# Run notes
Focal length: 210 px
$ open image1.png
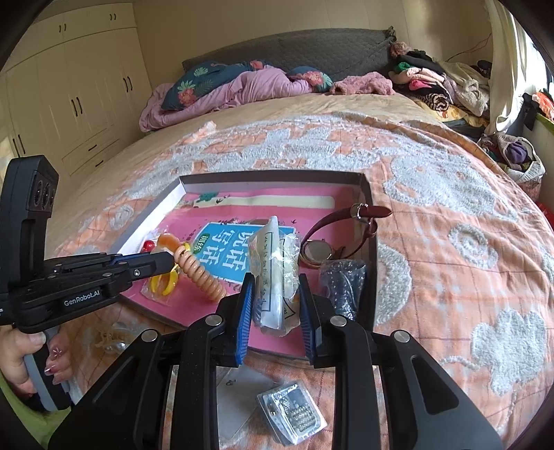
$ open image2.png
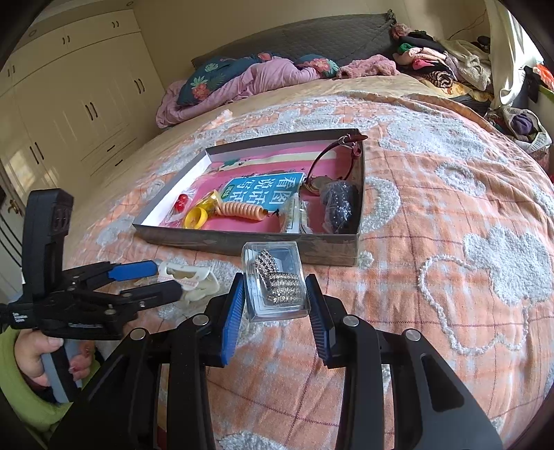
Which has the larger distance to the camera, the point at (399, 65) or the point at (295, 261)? The point at (399, 65)
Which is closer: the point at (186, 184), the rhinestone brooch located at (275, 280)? The rhinestone brooch located at (275, 280)
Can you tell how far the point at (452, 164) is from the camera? Roughly 21.0 cm
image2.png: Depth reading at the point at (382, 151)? Roughly 28.6 cm
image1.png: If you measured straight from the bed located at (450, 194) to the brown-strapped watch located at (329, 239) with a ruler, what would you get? Roughly 23.0 cm
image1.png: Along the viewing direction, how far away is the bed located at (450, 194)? Roughly 24.9 cm
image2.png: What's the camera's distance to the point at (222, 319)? Roughly 8.0 cm
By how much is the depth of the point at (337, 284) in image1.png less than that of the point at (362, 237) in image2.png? 4.4 cm
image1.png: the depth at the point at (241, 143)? Roughly 53.5 cm
